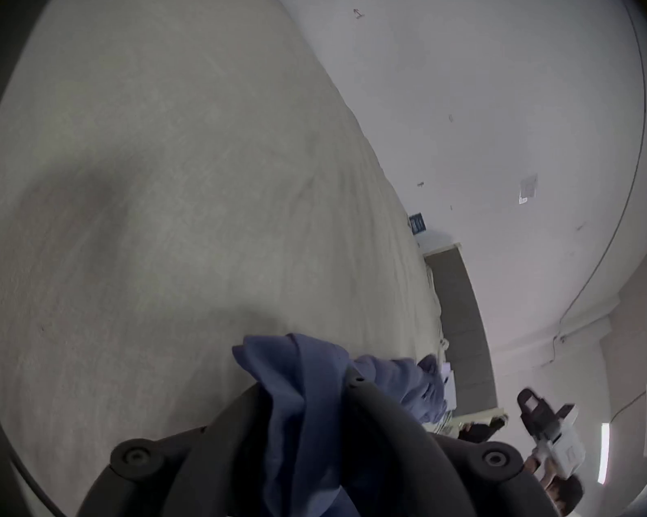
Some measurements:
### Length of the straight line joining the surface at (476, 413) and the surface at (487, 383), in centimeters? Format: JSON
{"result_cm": 17.0}

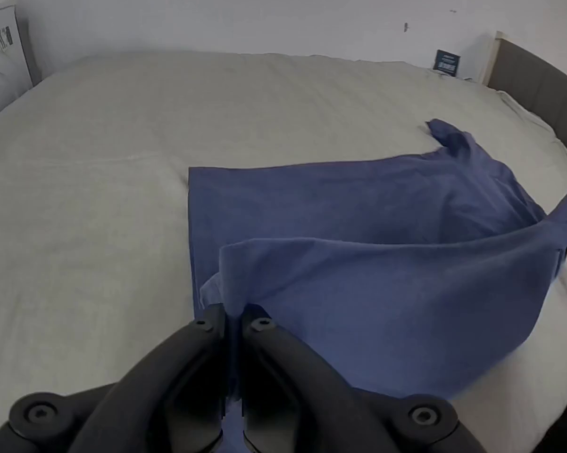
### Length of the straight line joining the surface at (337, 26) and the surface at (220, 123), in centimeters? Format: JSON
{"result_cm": 80.8}

